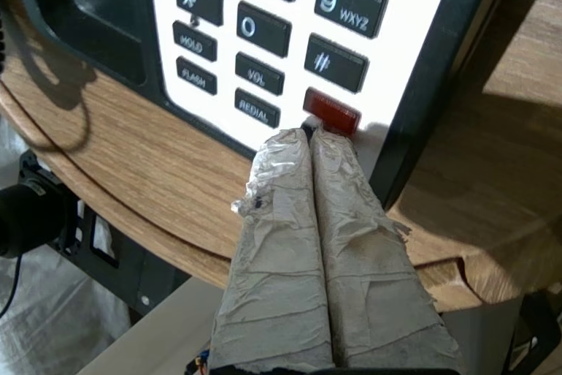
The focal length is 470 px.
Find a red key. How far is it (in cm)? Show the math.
Position in the image: (331, 110)
Endpoints: (303, 101), (357, 128)
Apparent size = √((357 − 303)² + (128 − 101)²) = 60 px
Physical size ≈ 1.5 cm
Depth = focal length × physical size / apparent size = 470 × 1.5 / 60 = 11.8 cm
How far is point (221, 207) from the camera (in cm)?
22.5
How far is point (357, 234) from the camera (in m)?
0.093
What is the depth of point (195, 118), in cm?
15.0
